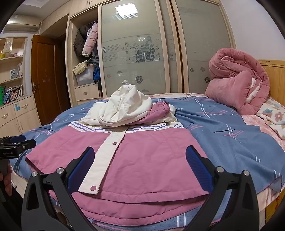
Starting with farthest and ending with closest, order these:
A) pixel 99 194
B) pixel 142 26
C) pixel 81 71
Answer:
pixel 81 71 → pixel 142 26 → pixel 99 194

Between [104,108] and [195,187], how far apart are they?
1.593 ft

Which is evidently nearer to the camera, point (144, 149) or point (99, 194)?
point (99, 194)

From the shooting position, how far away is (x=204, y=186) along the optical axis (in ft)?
0.210

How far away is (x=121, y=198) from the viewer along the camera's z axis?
0.166 meters

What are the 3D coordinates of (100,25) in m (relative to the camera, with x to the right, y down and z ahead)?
(-0.522, -1.169, 0.984)

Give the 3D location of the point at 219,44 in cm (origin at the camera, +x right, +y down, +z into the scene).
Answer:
(98.7, -91.5, 88.7)

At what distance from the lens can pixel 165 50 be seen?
3.446 feet

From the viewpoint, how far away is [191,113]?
535mm

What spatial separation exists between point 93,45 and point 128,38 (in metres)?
0.519

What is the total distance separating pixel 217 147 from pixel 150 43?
122.2cm

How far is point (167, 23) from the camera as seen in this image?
0.935 m

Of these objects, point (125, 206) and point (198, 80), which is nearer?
point (125, 206)

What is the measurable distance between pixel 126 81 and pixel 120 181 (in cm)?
118.2

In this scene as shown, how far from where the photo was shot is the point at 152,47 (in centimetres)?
106.2

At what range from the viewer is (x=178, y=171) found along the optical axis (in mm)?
193

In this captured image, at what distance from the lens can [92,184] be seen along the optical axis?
186mm
